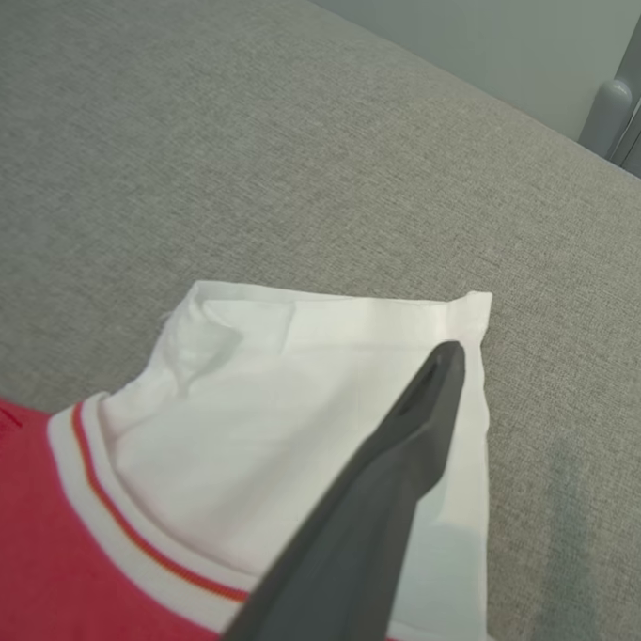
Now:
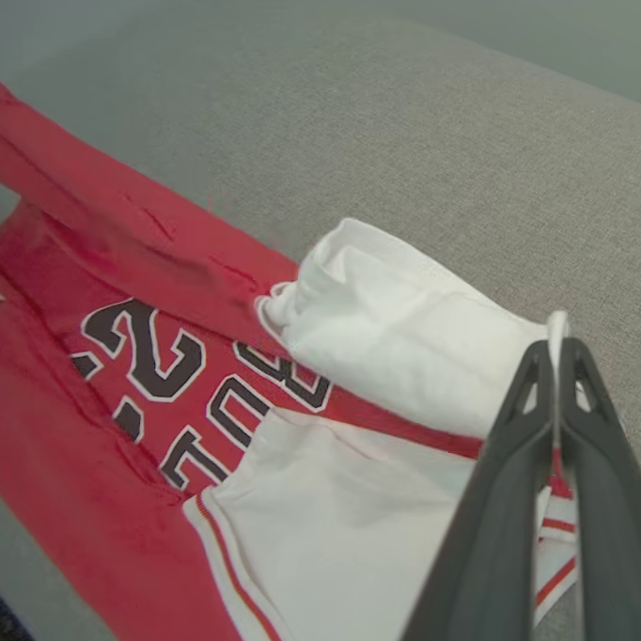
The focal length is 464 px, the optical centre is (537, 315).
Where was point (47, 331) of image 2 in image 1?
out of view
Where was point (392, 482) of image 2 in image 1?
out of view
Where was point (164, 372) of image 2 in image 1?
out of view
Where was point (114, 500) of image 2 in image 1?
out of view
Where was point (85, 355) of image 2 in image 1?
out of view
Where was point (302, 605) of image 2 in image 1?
out of view
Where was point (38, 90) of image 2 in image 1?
out of view
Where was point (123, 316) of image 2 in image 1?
out of view
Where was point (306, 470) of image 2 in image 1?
out of view
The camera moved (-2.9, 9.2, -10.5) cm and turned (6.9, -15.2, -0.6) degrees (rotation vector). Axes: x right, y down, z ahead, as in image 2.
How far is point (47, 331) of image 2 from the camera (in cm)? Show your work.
Match in image 1: out of view, so can't triangulate
Depth ≈ 24.9 cm
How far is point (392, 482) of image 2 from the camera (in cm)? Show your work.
Match in image 1: out of view, so can't triangulate
Depth ≈ 21.1 cm
